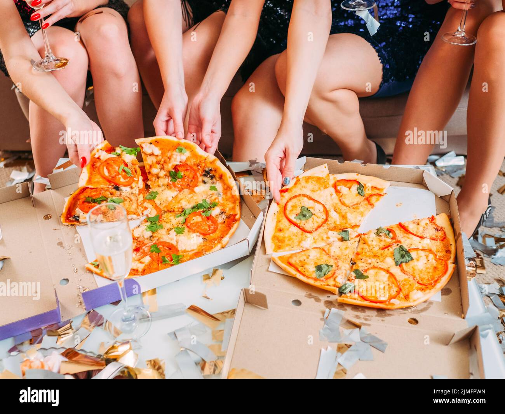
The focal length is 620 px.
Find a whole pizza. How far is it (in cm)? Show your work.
Location: (355, 254)
Endpoints: (270, 208), (449, 278)
Size in the image = sqrt((449 - 270)^2 + (278 - 208)^2) = 192 px
True size: about 29.1 cm
Distance from the camera = focal length * true size / size in the image = 620 * 29.1 / 192 = 94.0 cm
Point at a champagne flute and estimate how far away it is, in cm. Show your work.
Location: (116, 266)
Endpoints: (104, 203), (133, 339)
Size in the image = sqrt((133 - 104)^2 + (339 - 203)^2) = 139 px
True size: about 17.1 cm
Distance from the camera = focal length * true size / size in the image = 620 * 17.1 / 139 = 76.3 cm
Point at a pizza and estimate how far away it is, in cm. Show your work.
Location: (380, 263)
Endpoints: (291, 275), (455, 254)
Size in the image = sqrt((455 - 291)^2 + (275 - 254)^2) = 165 px
True size: about 24.0 cm
Distance from the camera = focal length * true size / size in the image = 620 * 24.0 / 165 = 90.2 cm
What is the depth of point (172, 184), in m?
1.075
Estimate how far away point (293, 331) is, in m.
0.805
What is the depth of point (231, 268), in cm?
90.7
